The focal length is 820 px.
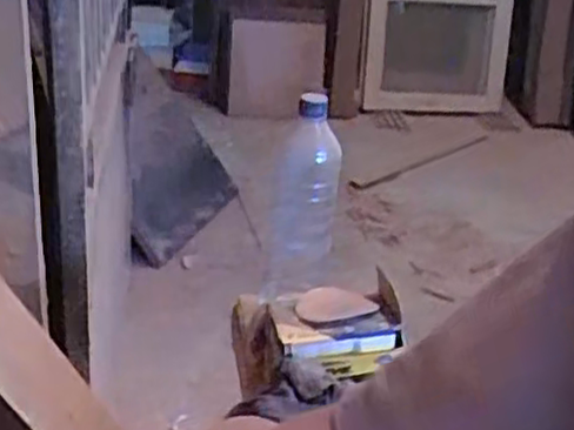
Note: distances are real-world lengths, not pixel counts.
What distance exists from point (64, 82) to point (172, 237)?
174.6 centimetres

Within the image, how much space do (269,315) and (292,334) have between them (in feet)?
0.175

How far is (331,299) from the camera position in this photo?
3.056 ft

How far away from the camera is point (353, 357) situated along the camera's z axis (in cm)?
88.0

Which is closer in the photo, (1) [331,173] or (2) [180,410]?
(1) [331,173]

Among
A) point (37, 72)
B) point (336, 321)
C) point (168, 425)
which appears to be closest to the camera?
point (336, 321)

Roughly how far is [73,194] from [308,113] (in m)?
0.420

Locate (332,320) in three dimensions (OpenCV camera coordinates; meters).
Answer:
(0.049, 0.114, 0.894)

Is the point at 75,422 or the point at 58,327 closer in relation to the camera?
the point at 75,422

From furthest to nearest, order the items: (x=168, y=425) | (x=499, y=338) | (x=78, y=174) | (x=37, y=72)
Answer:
1. (x=168, y=425)
2. (x=78, y=174)
3. (x=37, y=72)
4. (x=499, y=338)

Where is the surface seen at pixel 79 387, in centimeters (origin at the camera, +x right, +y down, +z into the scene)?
(-24.2, 20.1, 97.2)

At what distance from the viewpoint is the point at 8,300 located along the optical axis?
939mm

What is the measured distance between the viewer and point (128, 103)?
97.69 inches

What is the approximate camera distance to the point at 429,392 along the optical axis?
36.7 centimetres

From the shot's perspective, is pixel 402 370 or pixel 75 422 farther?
pixel 75 422

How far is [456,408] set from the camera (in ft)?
1.184

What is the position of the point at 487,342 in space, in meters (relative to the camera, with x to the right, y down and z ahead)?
(0.086, 0.055, 0.352)

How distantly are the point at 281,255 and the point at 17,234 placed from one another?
0.365 meters

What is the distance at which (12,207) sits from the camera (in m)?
1.057

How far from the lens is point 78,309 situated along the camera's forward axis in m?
1.290

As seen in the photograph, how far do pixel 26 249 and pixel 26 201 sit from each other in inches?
3.94

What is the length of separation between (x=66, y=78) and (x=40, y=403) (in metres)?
0.428

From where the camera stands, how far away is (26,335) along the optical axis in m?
0.935
